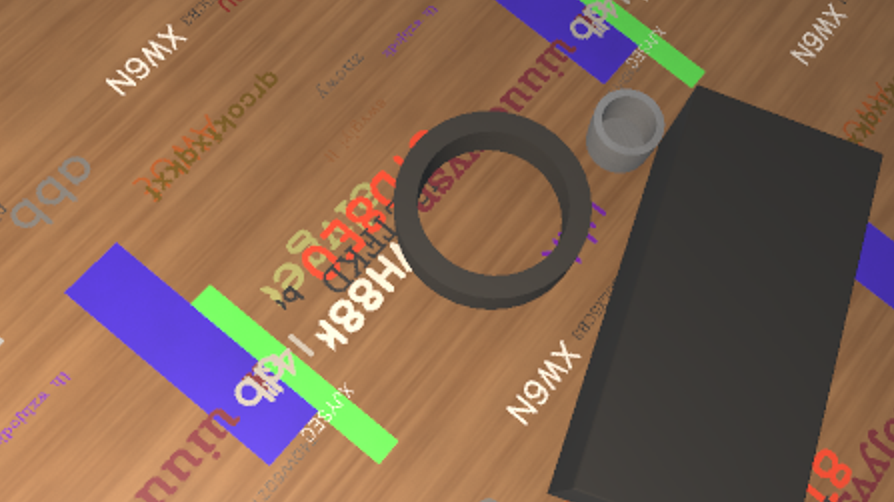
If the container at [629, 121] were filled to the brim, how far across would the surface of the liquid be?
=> 2.9 centimetres
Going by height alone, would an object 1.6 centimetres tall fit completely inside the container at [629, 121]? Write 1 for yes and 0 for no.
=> 1
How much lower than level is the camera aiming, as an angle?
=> 73 degrees
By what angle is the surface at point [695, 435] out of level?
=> 0 degrees
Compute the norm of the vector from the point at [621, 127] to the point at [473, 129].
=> 8.6 centimetres
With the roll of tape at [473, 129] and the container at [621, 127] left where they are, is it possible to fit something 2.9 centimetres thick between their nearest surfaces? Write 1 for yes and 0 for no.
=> 0
